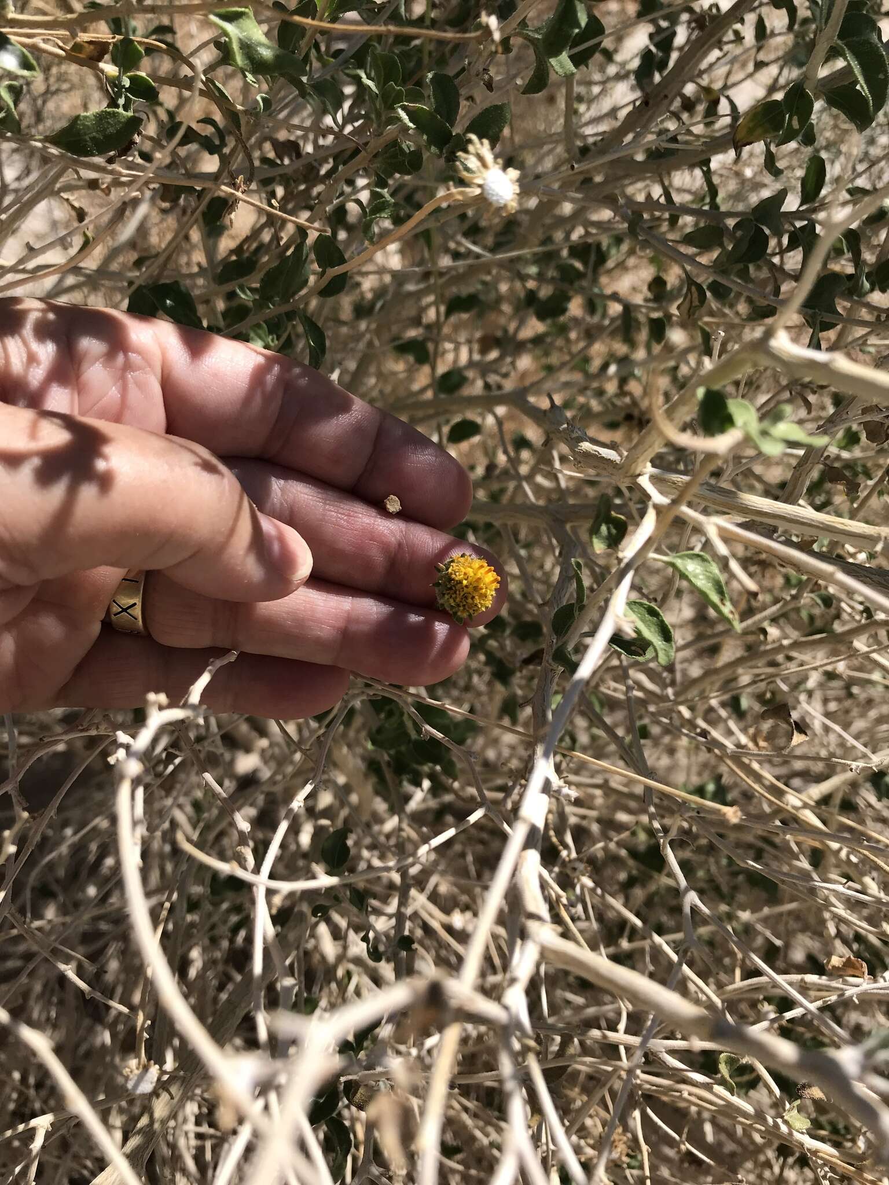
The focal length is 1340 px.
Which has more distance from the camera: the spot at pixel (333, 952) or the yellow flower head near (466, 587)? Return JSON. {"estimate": "spot at pixel (333, 952)"}
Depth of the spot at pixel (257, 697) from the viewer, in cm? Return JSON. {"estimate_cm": 27.3}
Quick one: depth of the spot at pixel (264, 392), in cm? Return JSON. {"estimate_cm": 26.4}
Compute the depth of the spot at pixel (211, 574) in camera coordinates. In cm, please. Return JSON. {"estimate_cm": 24.6}
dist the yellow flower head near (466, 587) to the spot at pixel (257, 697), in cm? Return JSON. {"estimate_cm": 4.9}
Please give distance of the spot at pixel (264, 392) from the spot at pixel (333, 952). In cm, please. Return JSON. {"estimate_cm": 12.8}
